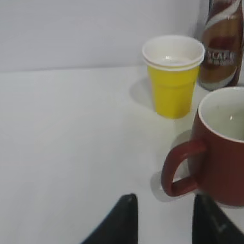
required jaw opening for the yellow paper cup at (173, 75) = 5.7 centimeters
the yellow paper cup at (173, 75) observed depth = 34.5 centimeters
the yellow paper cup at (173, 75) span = 9.8 centimeters
